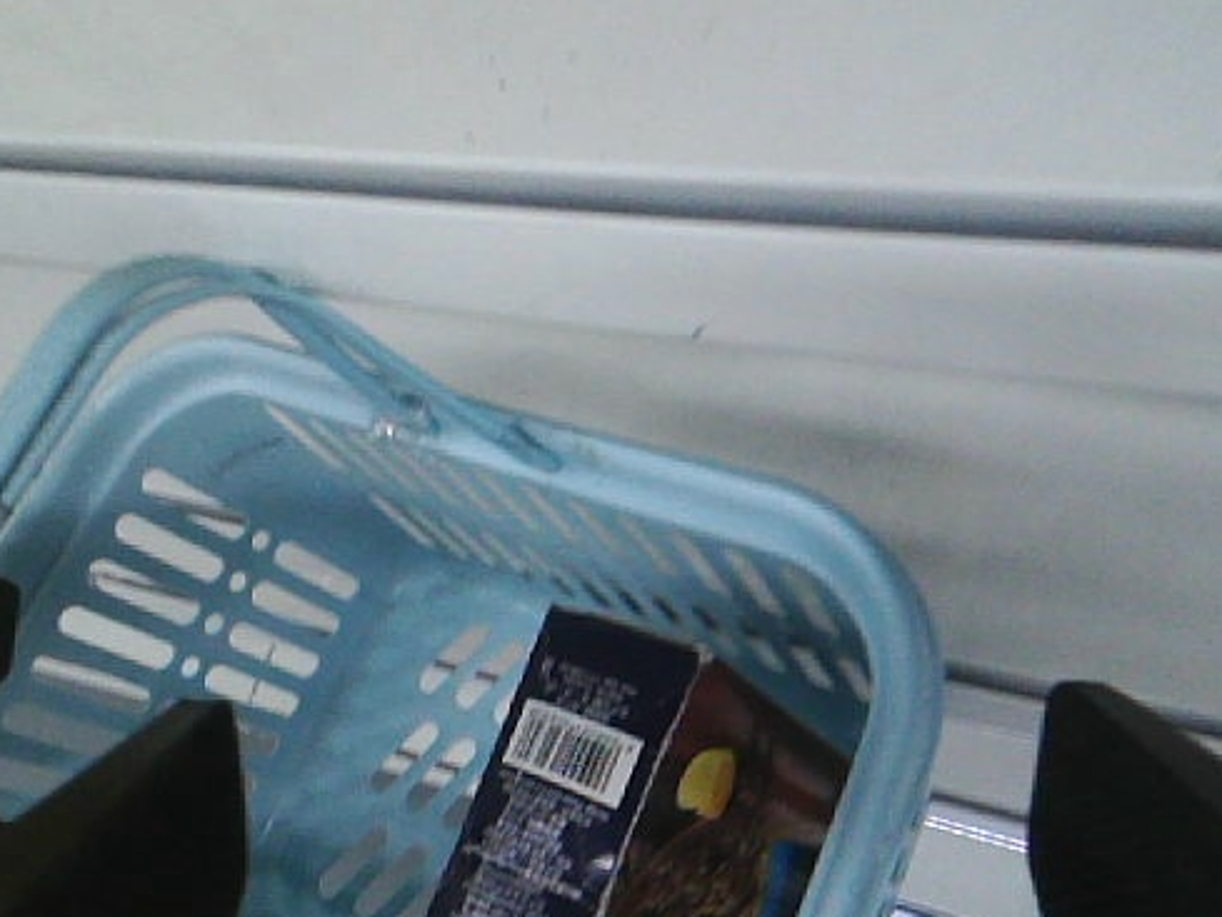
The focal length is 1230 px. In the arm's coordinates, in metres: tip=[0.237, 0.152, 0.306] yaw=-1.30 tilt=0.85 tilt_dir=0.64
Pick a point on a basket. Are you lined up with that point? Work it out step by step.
Basket: pixel (313, 538)
Going straight down, the gripper lands at: (884, 899)
Gap right in the picture ≈ -0.217 m
Gap up in the picture ≈ 0.137 m
Picture right, in the arm's axes = (cos(yaw), sin(yaw)) = (cos(-1.30), sin(-1.30)) = (0.267, -0.964)
Picture up, in the arm's axes = (-sin(yaw), cos(yaw)) = (0.964, 0.267)
Move = gap right * picture right + gap up * picture up = -0.217 * (0.267, -0.964) + 0.137 * (0.964, 0.267) = (0.074, 0.246) m
New position = tip + move = (0.237, 0.152) + (0.074, 0.246) = (0.311, 0.398) m
Distance to move = sqrt(0.074^2 + 0.246^2) = 0.257 m
Lined up (within 0.02 m)? 0.257 >= 0.02, so no
